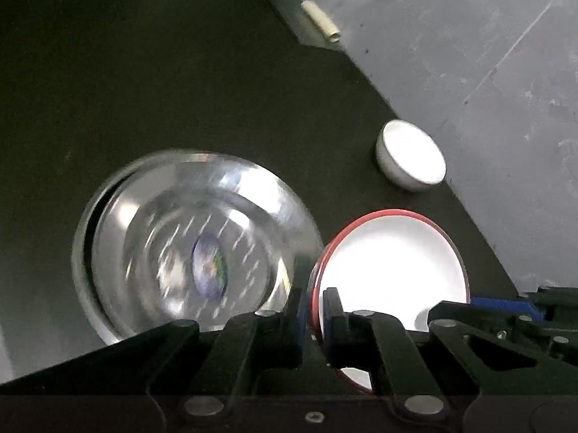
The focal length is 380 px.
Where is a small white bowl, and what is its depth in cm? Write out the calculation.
Pixel: (411, 155)
Edges: (377, 135), (442, 180)
Size in the image = sqrt((442 - 377)^2 + (180 - 135)^2) = 79 px
True size: about 8.4 cm
Depth = focal length * true size / size in the image = 380 * 8.4 / 79 = 40.4 cm
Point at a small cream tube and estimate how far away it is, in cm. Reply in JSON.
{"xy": [322, 21], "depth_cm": 51.8}
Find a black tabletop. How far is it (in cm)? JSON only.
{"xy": [159, 72], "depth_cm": 33.8}
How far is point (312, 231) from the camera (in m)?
0.27
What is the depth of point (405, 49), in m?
0.45
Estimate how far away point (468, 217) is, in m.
0.43
